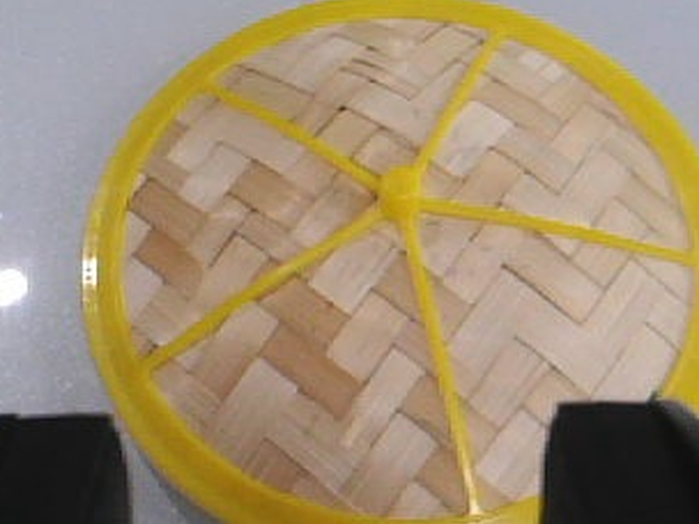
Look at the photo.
| point 688,424 or point 194,93 in front | Point 688,424. |
| range to point 37,391 | 387 mm. |
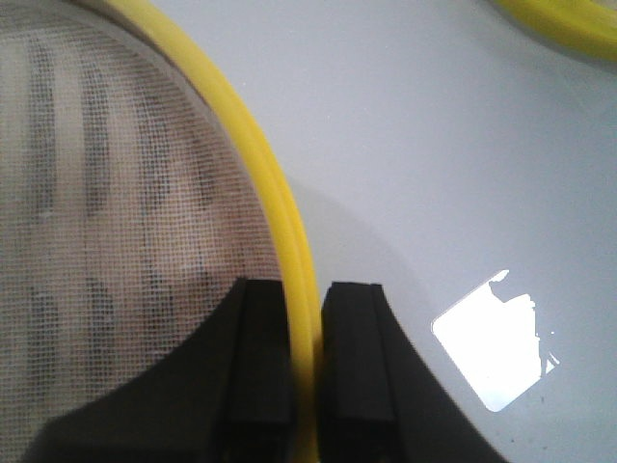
| point 421,238 or point 1,149 in front | Point 1,149. |
| range to point 3,280 | 146 mm. |
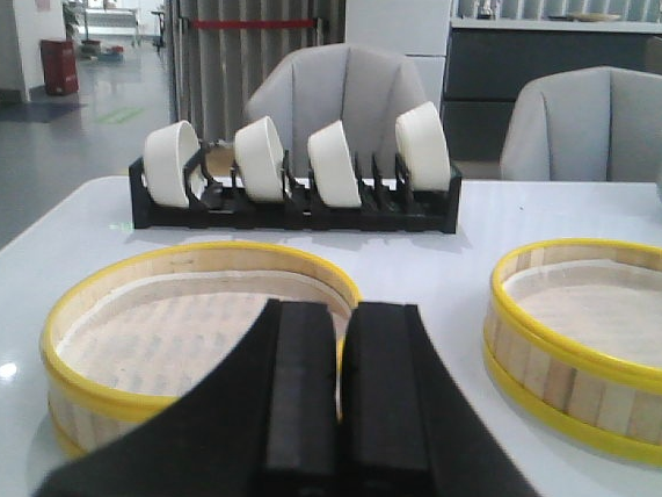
| point 52,283 or point 249,351 in front | Point 249,351. |
| range to point 433,324 | 520 mm. |
